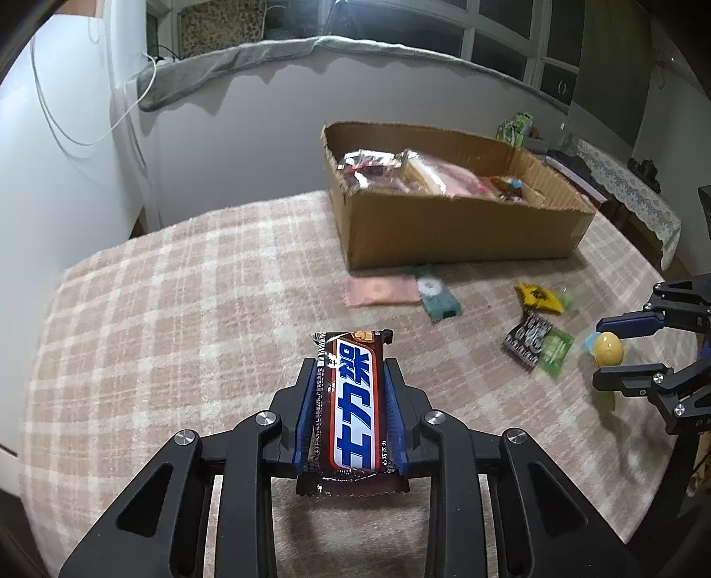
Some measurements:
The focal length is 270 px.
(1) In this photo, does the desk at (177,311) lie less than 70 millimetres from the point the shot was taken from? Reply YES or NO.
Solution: NO
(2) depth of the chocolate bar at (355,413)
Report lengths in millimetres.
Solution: ~96 millimetres
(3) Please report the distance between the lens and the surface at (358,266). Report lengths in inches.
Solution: ~7.6 inches
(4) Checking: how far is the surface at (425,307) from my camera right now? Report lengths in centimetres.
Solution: ~17.4 centimetres
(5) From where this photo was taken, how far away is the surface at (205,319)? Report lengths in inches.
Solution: ~6.3 inches
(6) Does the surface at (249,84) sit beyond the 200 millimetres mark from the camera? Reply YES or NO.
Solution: YES
